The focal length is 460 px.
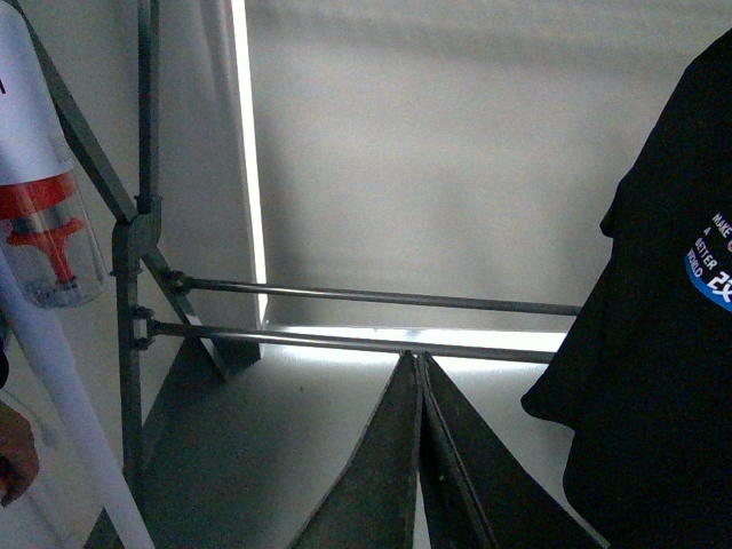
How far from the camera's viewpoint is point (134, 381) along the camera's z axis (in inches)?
39.39

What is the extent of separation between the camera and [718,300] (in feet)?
1.748

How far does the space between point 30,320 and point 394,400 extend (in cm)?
63.1

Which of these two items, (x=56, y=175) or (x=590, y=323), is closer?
(x=56, y=175)

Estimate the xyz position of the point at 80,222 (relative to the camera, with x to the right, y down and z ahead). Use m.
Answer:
(-0.337, -0.069, 0.536)

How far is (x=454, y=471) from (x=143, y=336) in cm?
101.4

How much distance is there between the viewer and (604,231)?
73.9 cm

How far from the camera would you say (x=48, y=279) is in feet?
1.758

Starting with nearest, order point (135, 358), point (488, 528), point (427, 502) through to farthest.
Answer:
1. point (488, 528)
2. point (427, 502)
3. point (135, 358)

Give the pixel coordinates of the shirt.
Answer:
(675, 343)

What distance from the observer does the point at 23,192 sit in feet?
1.544

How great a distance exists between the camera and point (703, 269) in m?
0.555

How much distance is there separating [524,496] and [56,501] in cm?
106.1

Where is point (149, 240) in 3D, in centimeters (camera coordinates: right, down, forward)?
(-46.1, -8.6, 96.7)

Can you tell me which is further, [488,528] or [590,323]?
[590,323]

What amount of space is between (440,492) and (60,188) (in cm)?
56.0

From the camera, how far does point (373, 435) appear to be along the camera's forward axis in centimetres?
7.2

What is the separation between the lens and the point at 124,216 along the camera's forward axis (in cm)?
84.7
